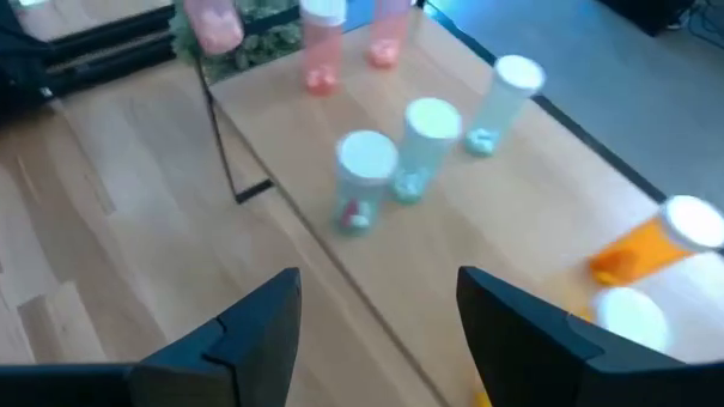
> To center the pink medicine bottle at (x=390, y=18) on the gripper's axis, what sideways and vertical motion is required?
right by 0.018 m, then up by 0.089 m
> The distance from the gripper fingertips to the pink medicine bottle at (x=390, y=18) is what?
0.216 m
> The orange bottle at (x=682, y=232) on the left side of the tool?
no
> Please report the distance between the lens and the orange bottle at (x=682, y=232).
0.167 m
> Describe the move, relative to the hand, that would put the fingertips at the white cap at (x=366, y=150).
left by 0.002 m, then up by 0.022 m, then forward by 0.075 m
